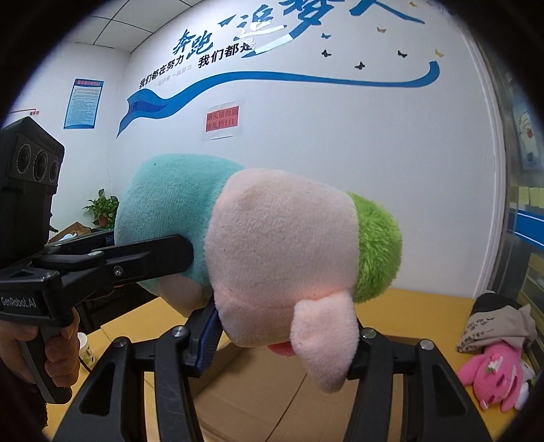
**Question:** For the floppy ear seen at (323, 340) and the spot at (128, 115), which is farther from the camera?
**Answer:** spot at (128, 115)

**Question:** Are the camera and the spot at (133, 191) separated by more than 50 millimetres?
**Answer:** yep

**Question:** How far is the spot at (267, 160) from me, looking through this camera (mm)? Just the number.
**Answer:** 935

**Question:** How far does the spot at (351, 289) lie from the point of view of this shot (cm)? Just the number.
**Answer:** 9

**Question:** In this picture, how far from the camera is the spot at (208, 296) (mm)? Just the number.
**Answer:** 109

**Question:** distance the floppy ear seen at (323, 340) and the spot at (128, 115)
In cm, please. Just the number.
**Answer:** 228

